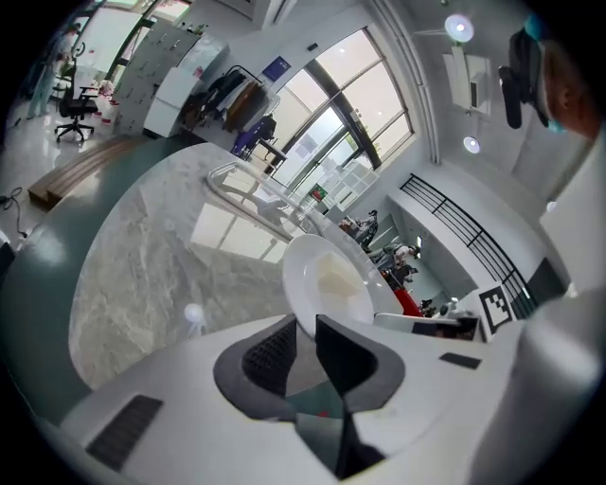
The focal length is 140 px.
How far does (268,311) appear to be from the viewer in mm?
148

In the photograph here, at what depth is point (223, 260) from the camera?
0.152 m

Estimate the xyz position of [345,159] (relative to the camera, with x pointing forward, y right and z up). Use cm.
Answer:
(352.7, 109.9, 229.1)

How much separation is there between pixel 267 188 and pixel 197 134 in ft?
8.988

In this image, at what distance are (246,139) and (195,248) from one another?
8.971 feet

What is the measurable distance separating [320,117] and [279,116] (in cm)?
93.3

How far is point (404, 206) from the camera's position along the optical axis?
4.065m

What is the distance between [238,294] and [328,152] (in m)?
3.946

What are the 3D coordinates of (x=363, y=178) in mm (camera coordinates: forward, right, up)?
(2950, 1315, 1460)

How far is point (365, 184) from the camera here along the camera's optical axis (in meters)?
2.907

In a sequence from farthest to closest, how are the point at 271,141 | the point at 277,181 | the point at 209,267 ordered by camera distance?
the point at 277,181, the point at 271,141, the point at 209,267

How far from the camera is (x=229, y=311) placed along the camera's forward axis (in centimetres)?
11.7

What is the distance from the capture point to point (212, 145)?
0.374 metres

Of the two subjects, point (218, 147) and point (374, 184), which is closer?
point (218, 147)

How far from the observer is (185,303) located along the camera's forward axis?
0.301ft

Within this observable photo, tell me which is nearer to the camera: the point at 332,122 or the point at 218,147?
the point at 218,147

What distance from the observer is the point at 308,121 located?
2576mm

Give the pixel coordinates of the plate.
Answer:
(327, 285)
